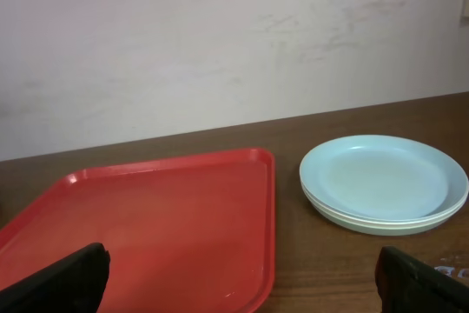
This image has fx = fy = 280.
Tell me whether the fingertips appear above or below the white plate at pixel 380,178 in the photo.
below
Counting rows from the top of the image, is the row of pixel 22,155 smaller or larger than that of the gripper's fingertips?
smaller
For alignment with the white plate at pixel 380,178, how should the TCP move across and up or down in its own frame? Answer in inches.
right 7 in, down 4 in
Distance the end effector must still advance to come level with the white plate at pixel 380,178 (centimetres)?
around 26 cm
